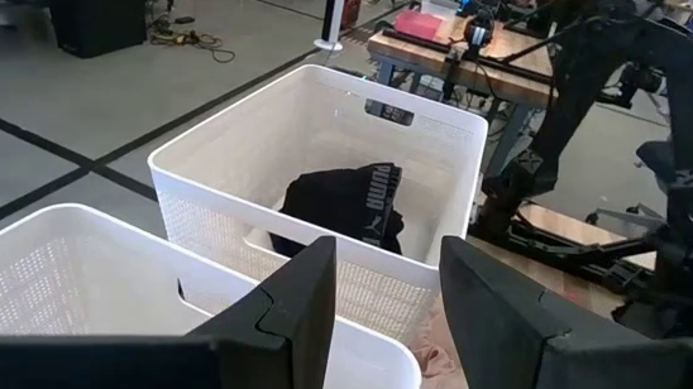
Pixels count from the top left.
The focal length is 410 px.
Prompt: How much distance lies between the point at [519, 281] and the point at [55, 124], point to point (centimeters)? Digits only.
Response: 272.4

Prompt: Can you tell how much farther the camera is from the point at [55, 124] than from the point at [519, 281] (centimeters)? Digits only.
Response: 215.6

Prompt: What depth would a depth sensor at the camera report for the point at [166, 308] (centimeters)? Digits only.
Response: 33.8

